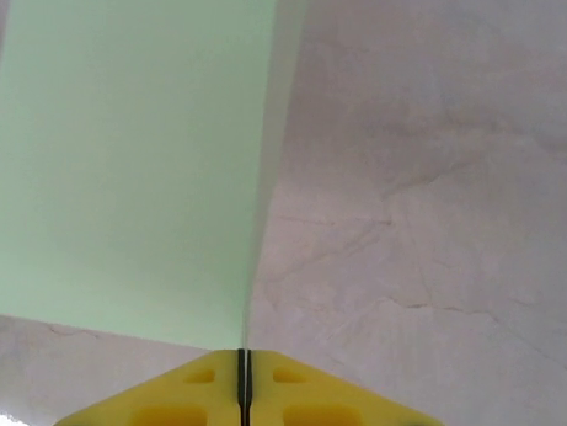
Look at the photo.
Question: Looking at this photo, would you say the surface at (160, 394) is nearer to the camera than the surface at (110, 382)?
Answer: Yes.

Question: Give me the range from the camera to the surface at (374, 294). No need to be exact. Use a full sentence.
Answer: Relative to the camera, the surface at (374, 294) sits at a depth of 31 centimetres.

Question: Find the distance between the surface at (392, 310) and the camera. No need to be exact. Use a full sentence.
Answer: From the viewpoint of this photo, the surface at (392, 310) is 31 centimetres away.

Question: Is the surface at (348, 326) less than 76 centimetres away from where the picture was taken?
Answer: Yes.

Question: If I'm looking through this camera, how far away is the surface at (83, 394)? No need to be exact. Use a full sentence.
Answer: The distance from the camera to the surface at (83, 394) is 28 centimetres.

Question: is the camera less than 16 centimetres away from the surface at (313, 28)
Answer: No.

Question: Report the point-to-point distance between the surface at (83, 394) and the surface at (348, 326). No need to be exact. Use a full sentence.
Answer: The distance of the surface at (83, 394) from the surface at (348, 326) is about 17 centimetres.

